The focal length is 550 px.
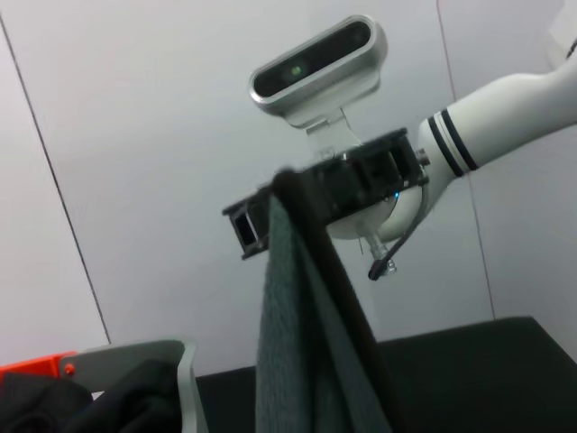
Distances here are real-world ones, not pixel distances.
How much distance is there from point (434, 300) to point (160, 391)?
0.560 m

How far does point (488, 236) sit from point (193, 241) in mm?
501

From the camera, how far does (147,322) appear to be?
79.8 cm

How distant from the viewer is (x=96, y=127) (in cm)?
74.3

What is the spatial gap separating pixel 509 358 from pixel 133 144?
554mm

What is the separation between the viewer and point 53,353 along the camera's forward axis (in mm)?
678

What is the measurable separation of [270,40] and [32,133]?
0.336 metres

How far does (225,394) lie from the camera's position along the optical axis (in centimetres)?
75.6

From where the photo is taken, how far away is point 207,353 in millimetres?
808

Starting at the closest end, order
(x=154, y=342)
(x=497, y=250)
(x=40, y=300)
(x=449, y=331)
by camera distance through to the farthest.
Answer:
(x=154, y=342), (x=40, y=300), (x=449, y=331), (x=497, y=250)

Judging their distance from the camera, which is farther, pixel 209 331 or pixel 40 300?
pixel 209 331

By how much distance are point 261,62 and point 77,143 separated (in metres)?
0.271

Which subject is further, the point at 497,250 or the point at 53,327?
the point at 497,250

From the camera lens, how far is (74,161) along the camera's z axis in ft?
2.464

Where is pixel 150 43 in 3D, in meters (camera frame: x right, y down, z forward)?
(-0.173, -0.230, 0.724)

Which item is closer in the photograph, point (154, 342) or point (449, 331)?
point (154, 342)

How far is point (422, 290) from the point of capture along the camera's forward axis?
0.846 meters

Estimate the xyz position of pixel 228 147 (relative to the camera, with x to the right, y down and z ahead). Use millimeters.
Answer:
(-74, -98, 752)

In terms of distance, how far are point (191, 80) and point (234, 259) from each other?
0.827 feet

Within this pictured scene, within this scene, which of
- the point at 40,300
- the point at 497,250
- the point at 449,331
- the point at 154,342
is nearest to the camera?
the point at 154,342

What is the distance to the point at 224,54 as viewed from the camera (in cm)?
72.9

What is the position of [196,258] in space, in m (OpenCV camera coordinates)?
(-0.123, 0.056, 0.781)

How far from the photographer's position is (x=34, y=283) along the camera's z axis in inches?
26.38
